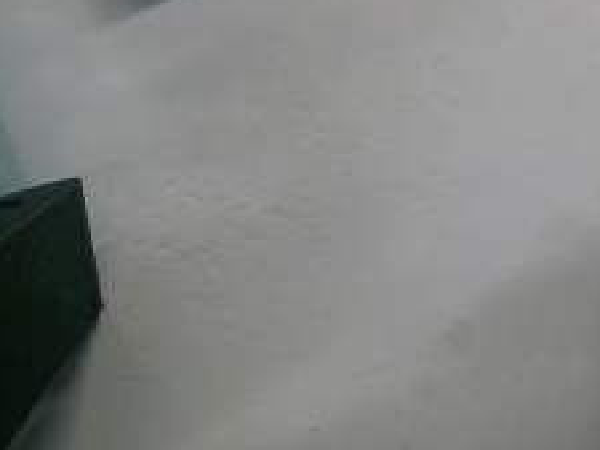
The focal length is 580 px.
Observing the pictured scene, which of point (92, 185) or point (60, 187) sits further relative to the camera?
point (92, 185)

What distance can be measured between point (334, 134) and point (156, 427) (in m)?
0.06

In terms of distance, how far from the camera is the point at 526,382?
9.0cm

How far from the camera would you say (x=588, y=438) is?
8.6 cm

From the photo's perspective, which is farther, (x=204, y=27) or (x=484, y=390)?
(x=204, y=27)

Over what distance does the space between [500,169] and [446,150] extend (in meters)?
0.01

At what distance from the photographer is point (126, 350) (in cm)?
9.6

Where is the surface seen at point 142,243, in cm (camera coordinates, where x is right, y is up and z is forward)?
(-2.7, -0.3, 10.3)

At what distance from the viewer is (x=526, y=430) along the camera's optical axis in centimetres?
8.7

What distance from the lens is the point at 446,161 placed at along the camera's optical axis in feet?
0.35

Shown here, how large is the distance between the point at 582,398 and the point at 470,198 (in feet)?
0.12

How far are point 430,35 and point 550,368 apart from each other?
69mm

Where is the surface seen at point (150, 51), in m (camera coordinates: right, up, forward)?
(-0.030, 0.035, 0.118)

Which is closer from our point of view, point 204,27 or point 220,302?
point 220,302

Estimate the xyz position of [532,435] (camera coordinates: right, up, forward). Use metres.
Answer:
(0.036, -0.032, 0.087)

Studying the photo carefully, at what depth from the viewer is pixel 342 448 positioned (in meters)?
0.09

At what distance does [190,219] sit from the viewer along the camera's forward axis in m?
0.10

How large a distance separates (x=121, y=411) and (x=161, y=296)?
0.02 meters

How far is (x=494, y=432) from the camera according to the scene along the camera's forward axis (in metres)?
0.09

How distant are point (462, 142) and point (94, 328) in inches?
2.87

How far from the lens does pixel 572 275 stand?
96 millimetres
